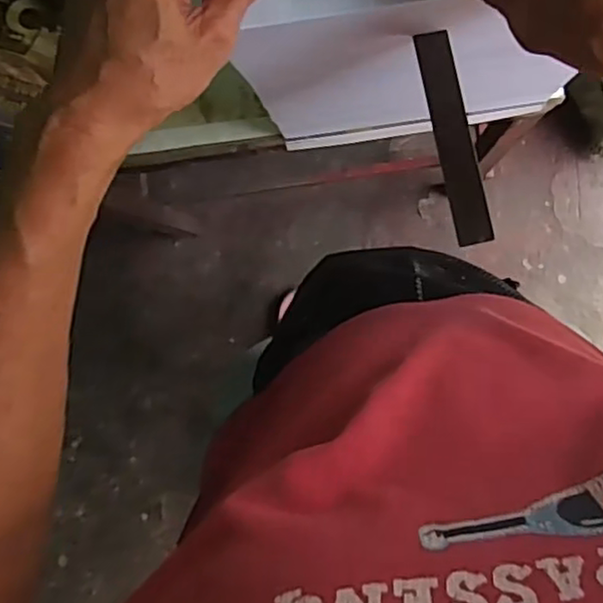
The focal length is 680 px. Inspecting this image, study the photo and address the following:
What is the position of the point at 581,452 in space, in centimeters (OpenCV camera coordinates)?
(11.4, 6.1, 27.0)

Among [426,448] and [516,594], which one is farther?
[426,448]

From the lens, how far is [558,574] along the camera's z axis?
0.21 meters

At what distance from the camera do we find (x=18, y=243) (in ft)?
1.09

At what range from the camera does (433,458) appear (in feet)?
0.94

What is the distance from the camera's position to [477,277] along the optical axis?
20.49 inches

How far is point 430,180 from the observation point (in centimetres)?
144.5

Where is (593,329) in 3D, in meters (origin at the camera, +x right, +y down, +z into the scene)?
(0.656, 0.063, 1.450)

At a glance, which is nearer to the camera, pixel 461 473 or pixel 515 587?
pixel 515 587

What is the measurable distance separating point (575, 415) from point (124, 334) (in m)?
1.32

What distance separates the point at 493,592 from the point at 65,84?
0.914 ft

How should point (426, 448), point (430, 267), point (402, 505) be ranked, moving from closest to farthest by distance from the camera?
1. point (402, 505)
2. point (426, 448)
3. point (430, 267)

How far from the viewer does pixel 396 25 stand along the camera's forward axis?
1.312 ft

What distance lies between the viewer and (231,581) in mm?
247

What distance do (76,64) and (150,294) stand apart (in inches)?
47.53

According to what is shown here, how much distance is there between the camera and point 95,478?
1573mm

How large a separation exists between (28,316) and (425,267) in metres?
0.29

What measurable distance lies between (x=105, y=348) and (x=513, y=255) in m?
0.89

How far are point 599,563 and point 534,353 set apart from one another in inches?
5.51

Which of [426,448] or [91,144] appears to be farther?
[91,144]

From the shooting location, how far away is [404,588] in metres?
0.22

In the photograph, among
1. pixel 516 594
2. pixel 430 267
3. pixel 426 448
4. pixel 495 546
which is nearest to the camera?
pixel 516 594

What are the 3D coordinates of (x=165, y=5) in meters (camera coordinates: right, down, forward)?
(-0.061, -0.136, 0.309)
